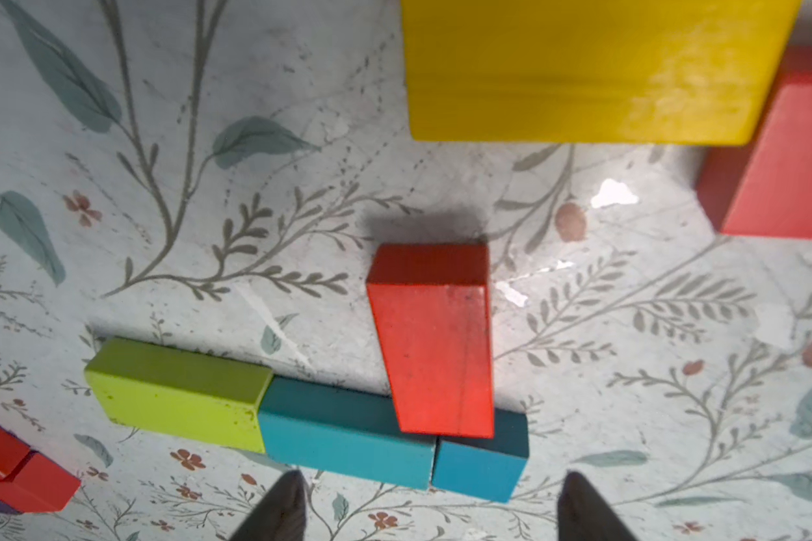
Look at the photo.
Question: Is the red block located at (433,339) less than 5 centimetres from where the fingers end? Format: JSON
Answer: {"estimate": true}

